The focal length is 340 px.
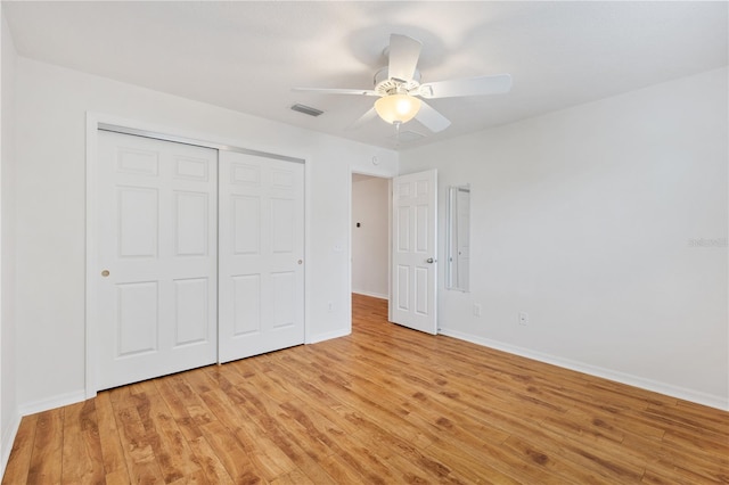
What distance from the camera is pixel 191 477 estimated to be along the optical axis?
171 cm

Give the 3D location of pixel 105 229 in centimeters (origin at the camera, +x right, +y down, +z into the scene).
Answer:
(-204, -10, 264)

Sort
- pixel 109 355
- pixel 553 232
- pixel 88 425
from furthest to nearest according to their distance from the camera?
1. pixel 553 232
2. pixel 109 355
3. pixel 88 425

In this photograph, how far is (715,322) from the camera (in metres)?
2.45

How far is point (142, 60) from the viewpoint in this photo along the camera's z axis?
2338 millimetres

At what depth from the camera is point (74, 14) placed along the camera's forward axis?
1.85 metres

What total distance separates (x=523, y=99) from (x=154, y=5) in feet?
9.04

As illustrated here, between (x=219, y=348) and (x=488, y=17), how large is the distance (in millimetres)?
3355

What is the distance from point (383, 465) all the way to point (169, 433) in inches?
53.2

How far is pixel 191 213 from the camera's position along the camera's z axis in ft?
10.0

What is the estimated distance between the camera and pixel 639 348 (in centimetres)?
277

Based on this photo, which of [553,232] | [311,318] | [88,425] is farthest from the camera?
[311,318]

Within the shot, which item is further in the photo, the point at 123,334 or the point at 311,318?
the point at 311,318

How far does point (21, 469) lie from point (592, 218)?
169 inches

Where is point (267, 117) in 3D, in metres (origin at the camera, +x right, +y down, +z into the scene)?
(-1.00, -1.28, 3.44)

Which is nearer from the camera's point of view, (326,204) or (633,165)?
(633,165)

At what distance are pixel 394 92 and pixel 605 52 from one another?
143 centimetres

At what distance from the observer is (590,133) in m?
3.01

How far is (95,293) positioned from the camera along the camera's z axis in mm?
2566

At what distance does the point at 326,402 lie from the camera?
248 centimetres

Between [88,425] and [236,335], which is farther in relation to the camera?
[236,335]

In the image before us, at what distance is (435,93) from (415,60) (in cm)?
26

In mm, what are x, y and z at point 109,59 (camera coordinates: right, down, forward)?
(-1760, -1264, 2320)
